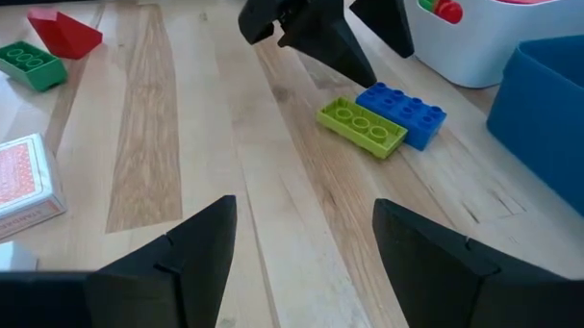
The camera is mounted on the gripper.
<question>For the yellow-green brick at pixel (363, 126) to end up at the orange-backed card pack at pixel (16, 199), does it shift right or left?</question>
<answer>left</answer>
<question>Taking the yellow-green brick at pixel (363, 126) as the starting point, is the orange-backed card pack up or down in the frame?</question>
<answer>down</answer>
